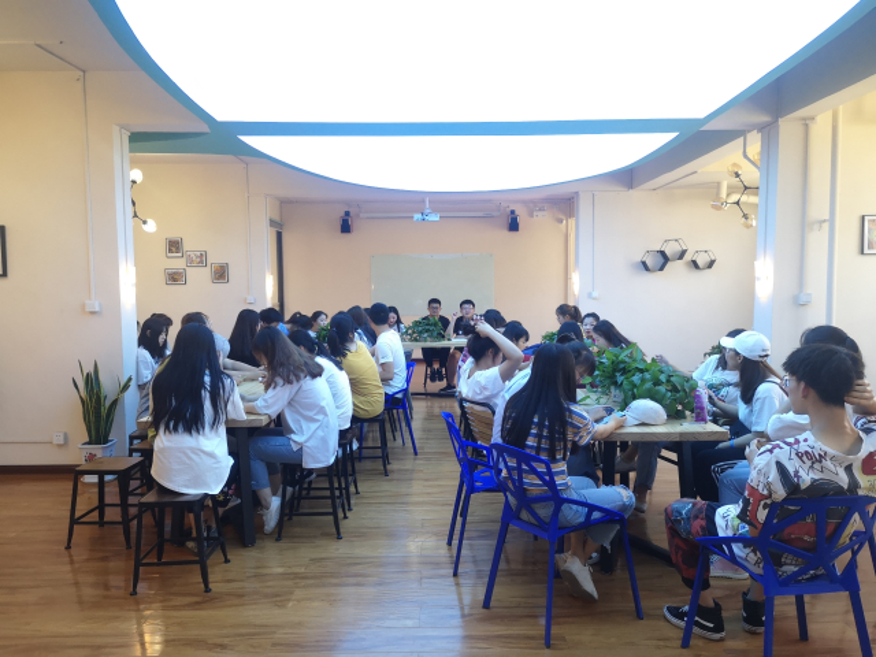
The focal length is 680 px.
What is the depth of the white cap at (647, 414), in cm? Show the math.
Edge pixels: (623, 412), (665, 411)
Actual size ~ 25.1 cm
Apparent size = sqrt((665 - 623)**2 + (412 - 411)**2) = 42 px
Depth = focal length * actual size / apparent size = 680 * 25.1 / 42 = 406.4 cm
